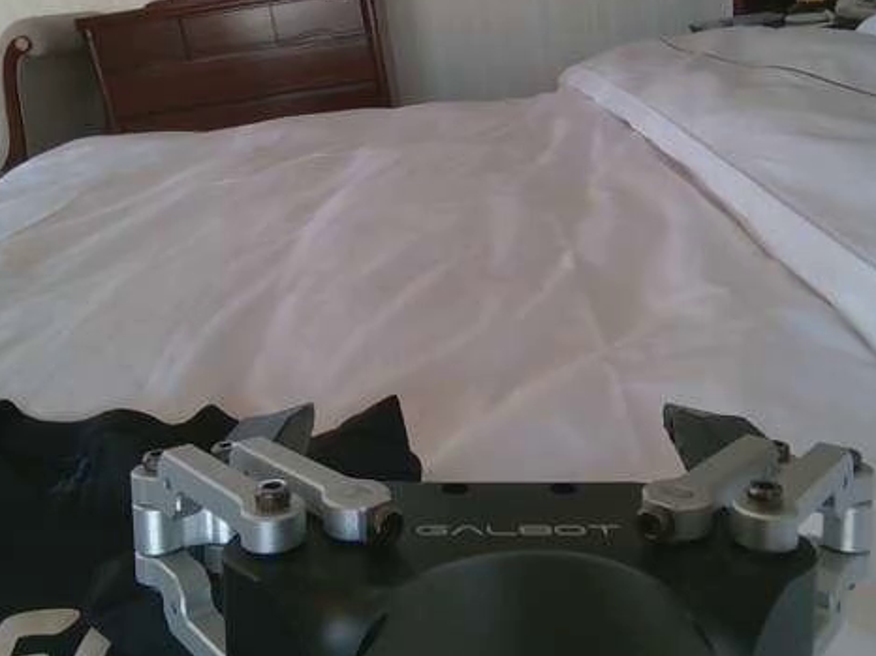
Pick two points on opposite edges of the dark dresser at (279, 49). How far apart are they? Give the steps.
Physical size ≈ 112.1 cm
Endpoints: (99, 73), (382, 37)
Apparent size = sqrt((382 - 99)^2 + (73 - 37)^2) = 285 px
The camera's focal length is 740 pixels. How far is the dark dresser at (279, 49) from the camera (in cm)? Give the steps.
Distance = focal length * physical size / apparent size = 740 * 112.1 / 285 = 291.1 cm
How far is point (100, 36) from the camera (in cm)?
282.4
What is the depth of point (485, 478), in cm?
38.4
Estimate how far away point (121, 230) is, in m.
0.86
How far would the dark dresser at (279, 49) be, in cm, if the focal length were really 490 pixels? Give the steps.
Distance = focal length * physical size / apparent size = 490 * 112.1 / 285 = 192.7 cm
